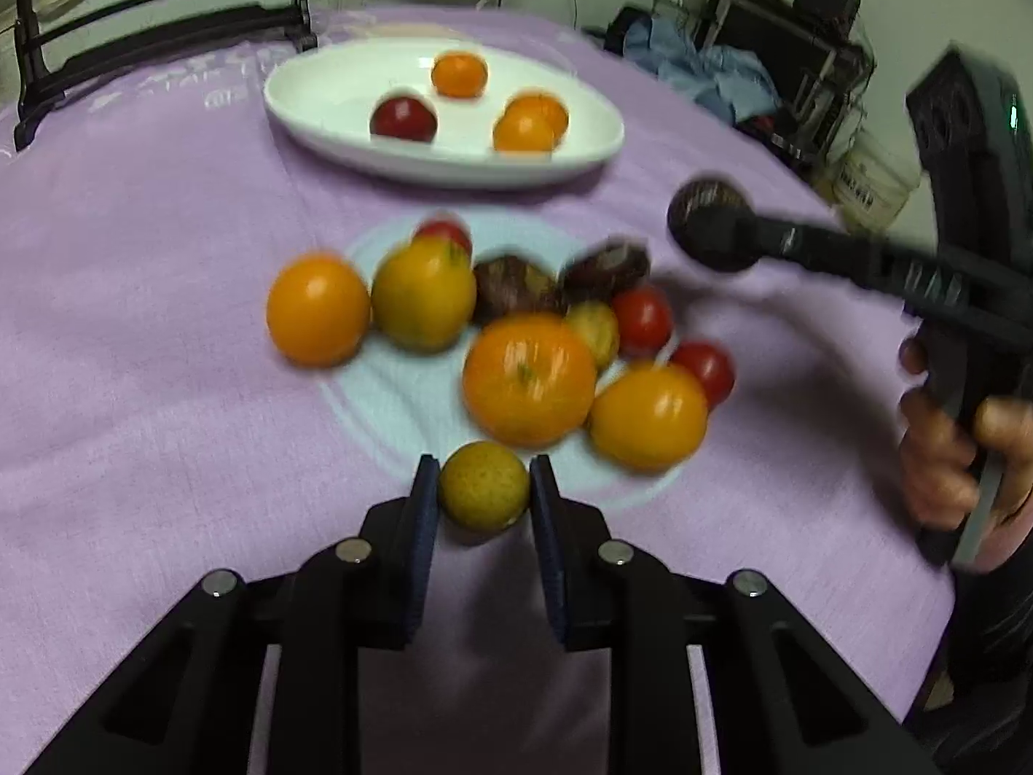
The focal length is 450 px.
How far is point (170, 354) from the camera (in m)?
0.14
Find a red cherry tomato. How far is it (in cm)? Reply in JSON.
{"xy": [707, 361], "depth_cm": 15.9}
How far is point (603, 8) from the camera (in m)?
1.12
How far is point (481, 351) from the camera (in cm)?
13.9
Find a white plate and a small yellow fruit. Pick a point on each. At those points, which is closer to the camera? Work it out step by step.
White plate: pixel (326, 92), depth ≈ 28.8 cm
Small yellow fruit: pixel (484, 483), depth ≈ 11.1 cm
Depths: 11.1 < 28.8
Answer: small yellow fruit
